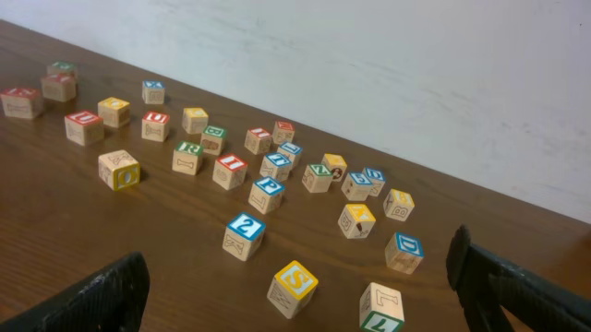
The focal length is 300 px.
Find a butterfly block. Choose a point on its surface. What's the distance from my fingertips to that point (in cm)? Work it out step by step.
Where the fingertips would meet: pixel (292, 274), depth: about 9.5 cm
Butterfly block: pixel (404, 254), depth: about 33.2 cm
Forward = object depth - fingertip depth = 33.2 - 9.5 = 23.7 cm
Right of the fingertips: about 12.5 cm
Down from the fingertips: about 6.6 cm
Straight-line distance = sqrt(forward^2 + right^2 + down^2) = sqrt(23.7^2 + 12.5^2 + 6.6^2) = 27.6 cm
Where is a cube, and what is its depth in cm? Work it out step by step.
Location: (117, 164)
Opposite edges: (99, 175), (139, 164)
Span in pixels = sqrt((139 - 99)^2 + (175 - 164)^2) = 41 px
Real span: about 4.4 cm
Depth = focal length * real span / span in pixels = 300 * 4.4 / 41 = 32.2 cm
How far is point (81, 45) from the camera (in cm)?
63.6
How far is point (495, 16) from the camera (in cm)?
47.4
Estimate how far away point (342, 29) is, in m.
0.52
